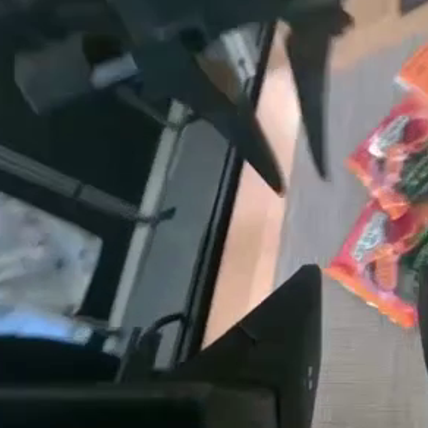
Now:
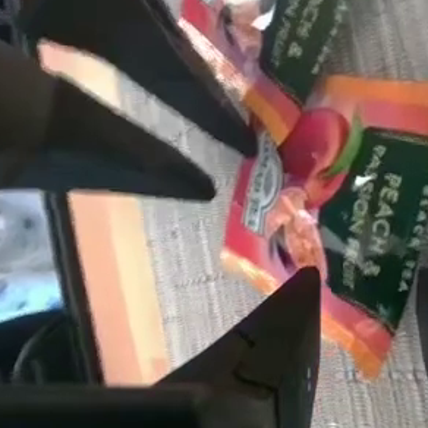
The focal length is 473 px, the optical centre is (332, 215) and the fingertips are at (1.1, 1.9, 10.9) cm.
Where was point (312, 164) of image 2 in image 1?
[402, 235]
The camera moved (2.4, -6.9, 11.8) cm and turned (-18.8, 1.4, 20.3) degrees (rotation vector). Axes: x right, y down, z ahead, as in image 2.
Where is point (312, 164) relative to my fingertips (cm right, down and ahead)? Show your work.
Match in image 1: (402, 235)
Lens distortion: small
Without the rotation = (402, 235) rotated by (18.8, -1.4, -20.3) degrees = (368, 54)
Disparity in y = 54 - 164 = -110 px
Pixels from centre = 54 - 215 = -161 px
Depth = (focal length × move down - pixels from centre × move ahead) / disparity = (473 × (-6.9) - (-161) × 11.8) / (-110) = (-3263.7 - (-1899.8)) / (-110) = -1363.9 / (-110) = 12.4 cm
Right of the camera = (x - centre x) × depth / focal length = (312 - 332) × 12.4 / 473 = -0.5 cm
Down from the camera = (y - centre y) × depth / focal length = (164 - 215) × 12.4 / 473 = -1.3 cm
From the fingertips = (right, down, depth) - fingertips = (-0.5, -1.3, 12.4) - (1.1, 1.9, 10.9) = (-1.6, -3.2, 1.5) cm
Would the fingertips close on that exact spot? no
